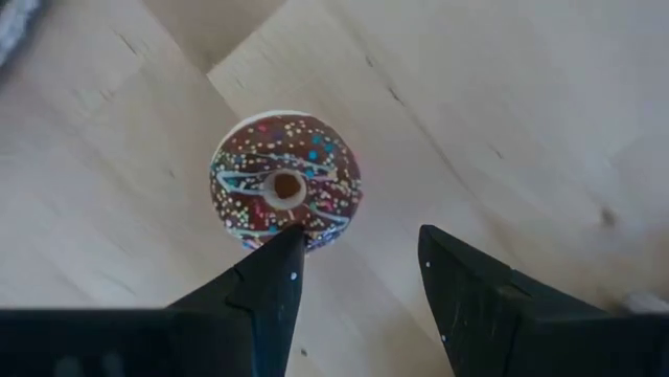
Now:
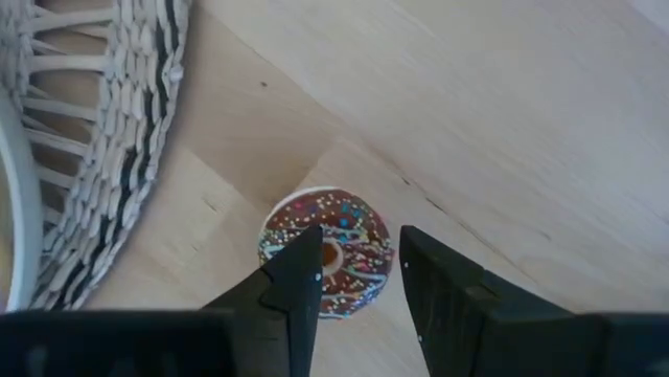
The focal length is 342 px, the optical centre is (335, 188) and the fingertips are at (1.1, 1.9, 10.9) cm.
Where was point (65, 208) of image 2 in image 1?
out of view
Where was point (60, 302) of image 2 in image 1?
out of view
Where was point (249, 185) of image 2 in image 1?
[182, 29]
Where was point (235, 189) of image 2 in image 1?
[165, 29]
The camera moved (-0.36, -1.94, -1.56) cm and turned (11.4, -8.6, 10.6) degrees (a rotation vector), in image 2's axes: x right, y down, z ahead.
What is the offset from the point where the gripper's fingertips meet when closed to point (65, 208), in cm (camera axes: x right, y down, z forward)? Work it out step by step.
In image 1: out of view, so can't triangulate
Estimated depth ≈ 14.0 cm
Right of the camera ≈ -11.2 cm
Down from the camera ≈ 0.9 cm
Offset = (right, down, depth) - fingertips = (-11.2, 0.9, 14.0) - (1.1, 1.9, 10.9) = (-12.3, -1.0, 3.1) cm
Between the fingers? no
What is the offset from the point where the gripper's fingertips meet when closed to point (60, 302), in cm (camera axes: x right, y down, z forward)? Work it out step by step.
In image 1: out of view, so can't triangulate
Estimated depth ≈ 14.2 cm
Right of the camera ≈ -11.6 cm
Down from the camera ≈ 4.8 cm
Offset = (right, down, depth) - fingertips = (-11.6, 4.8, 14.2) - (1.1, 1.9, 10.9) = (-12.7, 2.9, 3.3) cm
Between the fingers? no
